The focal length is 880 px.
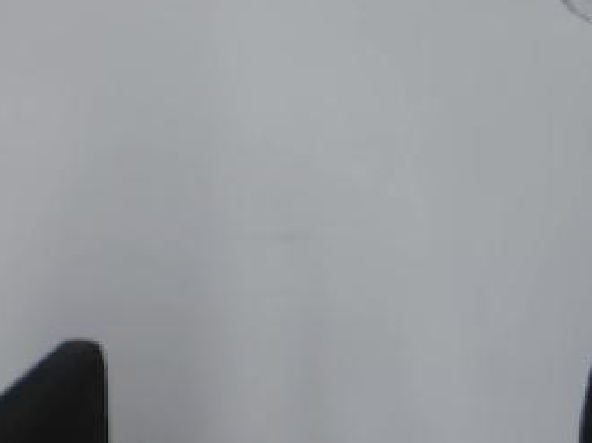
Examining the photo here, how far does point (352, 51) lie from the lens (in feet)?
1.545

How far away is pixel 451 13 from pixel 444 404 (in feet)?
0.773

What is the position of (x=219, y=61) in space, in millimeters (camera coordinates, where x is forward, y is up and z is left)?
(466, 85, 41)

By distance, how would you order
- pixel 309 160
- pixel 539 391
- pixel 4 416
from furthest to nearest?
pixel 309 160 → pixel 539 391 → pixel 4 416

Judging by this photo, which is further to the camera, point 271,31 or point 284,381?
point 271,31

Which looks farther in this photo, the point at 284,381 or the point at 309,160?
the point at 309,160

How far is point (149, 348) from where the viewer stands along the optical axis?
0.368 metres

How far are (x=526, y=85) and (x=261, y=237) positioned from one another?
167 millimetres

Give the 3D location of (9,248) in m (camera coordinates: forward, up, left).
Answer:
(0.398, -0.011, 0.125)

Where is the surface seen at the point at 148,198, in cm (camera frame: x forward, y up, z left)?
(41.3, 1.1, 6.8)

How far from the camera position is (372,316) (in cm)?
37.6

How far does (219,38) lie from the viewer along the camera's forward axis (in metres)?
0.477

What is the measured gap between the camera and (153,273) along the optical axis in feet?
1.276

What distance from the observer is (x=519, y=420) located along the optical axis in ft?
1.144

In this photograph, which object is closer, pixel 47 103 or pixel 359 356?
pixel 359 356

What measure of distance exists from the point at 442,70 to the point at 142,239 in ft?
0.595

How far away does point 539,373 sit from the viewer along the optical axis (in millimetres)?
360

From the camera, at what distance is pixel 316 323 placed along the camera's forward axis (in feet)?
1.227

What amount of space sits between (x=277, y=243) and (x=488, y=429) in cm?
12.1

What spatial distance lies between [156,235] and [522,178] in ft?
0.571

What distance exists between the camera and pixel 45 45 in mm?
473

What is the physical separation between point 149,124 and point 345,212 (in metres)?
0.110

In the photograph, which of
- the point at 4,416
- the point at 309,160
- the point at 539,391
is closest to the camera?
the point at 4,416
